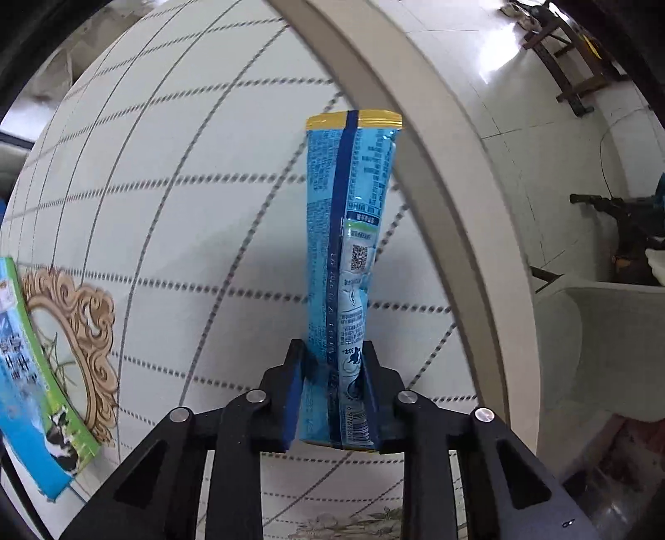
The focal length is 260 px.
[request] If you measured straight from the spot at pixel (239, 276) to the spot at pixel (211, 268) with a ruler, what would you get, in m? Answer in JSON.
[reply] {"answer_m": 0.017}
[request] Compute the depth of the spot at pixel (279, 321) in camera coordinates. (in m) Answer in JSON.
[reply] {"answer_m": 0.130}
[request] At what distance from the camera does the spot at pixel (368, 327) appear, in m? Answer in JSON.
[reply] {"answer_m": 0.130}
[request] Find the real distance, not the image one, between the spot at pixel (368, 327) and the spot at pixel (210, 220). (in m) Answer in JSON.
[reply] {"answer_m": 0.100}
